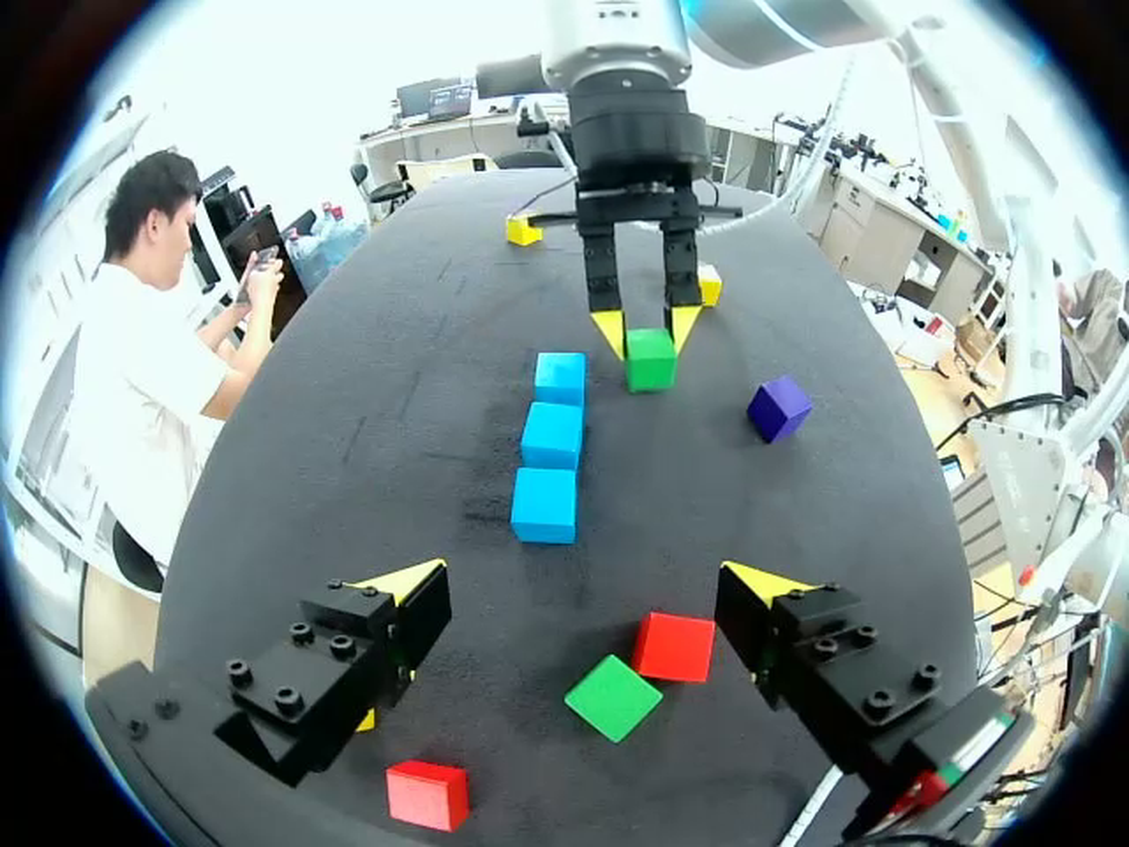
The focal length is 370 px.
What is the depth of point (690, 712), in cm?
14.2
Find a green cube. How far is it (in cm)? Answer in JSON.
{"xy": [613, 697], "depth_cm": 12.6}
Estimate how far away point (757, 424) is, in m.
0.240
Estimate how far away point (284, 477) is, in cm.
21.0
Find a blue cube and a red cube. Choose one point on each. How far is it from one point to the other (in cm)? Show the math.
Blue cube: at (542, 519), depth: about 17.3 cm
Red cube: at (672, 644), depth: about 13.9 cm
Gap in the image plane: about 7.8 cm
Depth gap = 17.3 - 13.9 = 3.4 cm
Total distance = sqrt(gap in the image plane^2 + depth gap^2) = sqrt(7.8^2 + 3.4^2) = 8.5 cm
